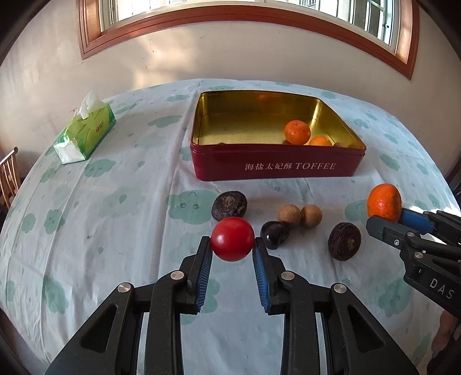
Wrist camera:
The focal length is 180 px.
- grip width for the tomato near (232,236) (metres): 0.027
- more distant: the small brown fruit near (311,214) or the tomato near (232,236): small brown fruit
- the small brown fruit near (311,214) ↔ the tomato near (232,236) distance (metres): 0.094
